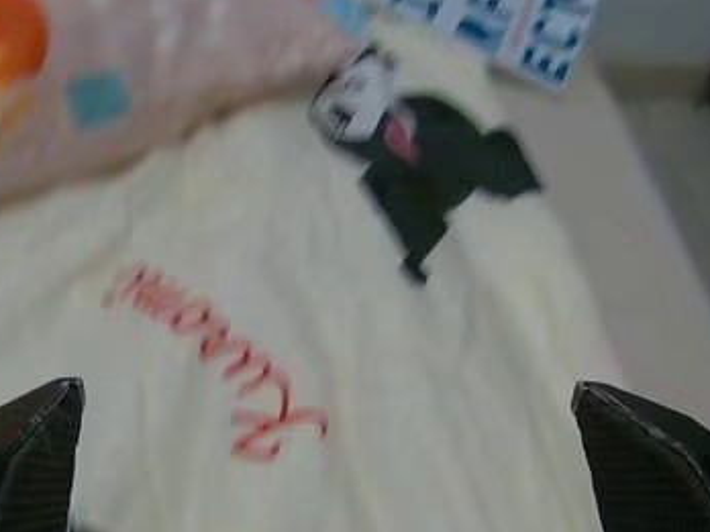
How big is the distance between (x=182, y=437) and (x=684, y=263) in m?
0.416

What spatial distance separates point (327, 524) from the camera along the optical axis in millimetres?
395

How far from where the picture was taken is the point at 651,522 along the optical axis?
97mm

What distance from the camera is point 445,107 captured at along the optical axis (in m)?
0.640

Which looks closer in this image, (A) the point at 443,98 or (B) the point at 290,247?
(B) the point at 290,247

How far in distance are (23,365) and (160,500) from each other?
0.319 feet

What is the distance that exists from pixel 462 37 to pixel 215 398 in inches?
18.08

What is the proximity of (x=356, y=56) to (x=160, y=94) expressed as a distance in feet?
0.490

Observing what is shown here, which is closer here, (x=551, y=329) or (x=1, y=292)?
(x=1, y=292)

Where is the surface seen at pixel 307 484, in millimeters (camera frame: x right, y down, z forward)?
(-24, 106, 402)

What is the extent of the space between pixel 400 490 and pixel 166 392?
0.125 meters

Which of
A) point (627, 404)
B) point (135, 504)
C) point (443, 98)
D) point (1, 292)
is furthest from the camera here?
point (443, 98)

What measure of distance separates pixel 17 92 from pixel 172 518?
23.5cm

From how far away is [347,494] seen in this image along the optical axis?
1.332ft

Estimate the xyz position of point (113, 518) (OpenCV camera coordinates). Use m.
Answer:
(-0.110, 0.115, 0.368)

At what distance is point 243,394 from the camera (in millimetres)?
421

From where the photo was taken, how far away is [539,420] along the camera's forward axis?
1.530 ft

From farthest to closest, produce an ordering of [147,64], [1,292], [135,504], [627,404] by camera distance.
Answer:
[147,64]
[1,292]
[135,504]
[627,404]

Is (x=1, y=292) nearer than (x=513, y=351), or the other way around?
(x=1, y=292)

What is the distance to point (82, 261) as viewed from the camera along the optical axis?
1.485 ft

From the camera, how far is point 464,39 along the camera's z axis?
75.4 centimetres

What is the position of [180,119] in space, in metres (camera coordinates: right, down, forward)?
(-0.108, -0.089, 0.514)

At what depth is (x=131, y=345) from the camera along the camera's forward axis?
42.3cm
